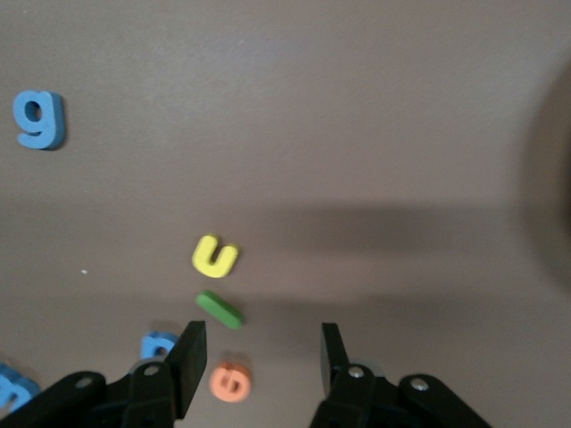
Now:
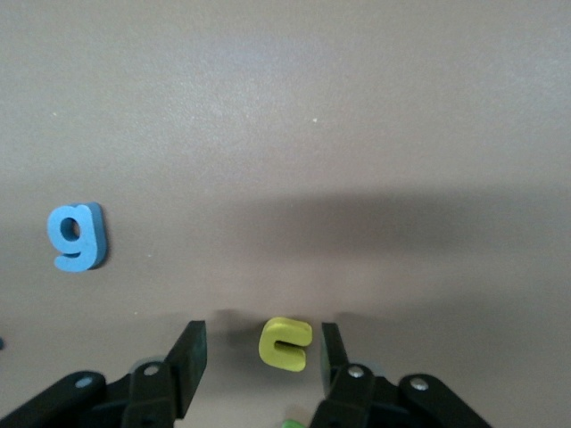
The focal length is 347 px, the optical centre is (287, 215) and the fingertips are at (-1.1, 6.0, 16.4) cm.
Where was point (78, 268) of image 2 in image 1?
[37, 146]
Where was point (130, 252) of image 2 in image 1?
[84, 139]
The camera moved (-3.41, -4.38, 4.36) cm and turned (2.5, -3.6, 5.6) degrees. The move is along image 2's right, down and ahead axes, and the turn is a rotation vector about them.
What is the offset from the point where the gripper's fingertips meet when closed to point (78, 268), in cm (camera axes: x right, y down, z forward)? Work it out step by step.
Match in image 1: (37, 146)
Lens distortion: small
Without the rotation = (37, 146) rotated by (-2.5, 3.6, -5.6) degrees = (66, 187)
Shift in y = 187 - 268 = -81 px
Pixels from centre = 187 - 215 = -28 px
Depth = (focal length * move down - pixels from centre * move ahead) / shift = (347 * (-4.38) - (-28) * 4.36) / (-81) = (-1519.86 - (-122.08)) / (-81) = -1397.78 / (-81) = 17.3 cm
Right of the camera = (x - centre x) * depth / focal length = (78 - 287) * 17.3 / 347 = -10.4 cm
Down from the camera = (y - centre y) * depth / focal length = (268 - 215) * 17.3 / 347 = 2.6 cm
From the fingertips = (right, down, depth) - fingertips = (-10.4, 2.6, 17.3) - (-1.1, 6.0, 16.4) = (-9.3, -3.4, 0.9) cm
Would the fingertips close on that exact spot? no
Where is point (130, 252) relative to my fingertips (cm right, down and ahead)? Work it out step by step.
Match in image 1: (84, 139)
Lens distortion: small
Without the rotation = (84, 139) rotated by (-2.5, 3.6, -5.6) degrees = (108, 175)
Shift in y = 175 - 252 = -77 px
Pixels from centre = 175 - 215 = -40 px
Depth = (focal length * move down - pixels from centre * move ahead) / shift = (347 * (-4.38) - (-40) * 4.36) / (-77) = (-1519.86 - (-174.4)) / (-77) = -1345.46 / (-77) = 17.5 cm
Right of the camera = (x - centre x) * depth / focal length = (130 - 287) * 17.5 / 347 = -7.9 cm
Down from the camera = (y - centre y) * depth / focal length = (252 - 215) * 17.5 / 347 = 1.9 cm
From the fingertips = (right, down, depth) - fingertips = (-7.9, 1.9, 17.5) - (-1.1, 6.0, 16.4) = (-6.8, -4.1, 1.1) cm
Would the fingertips close on that exact spot? no
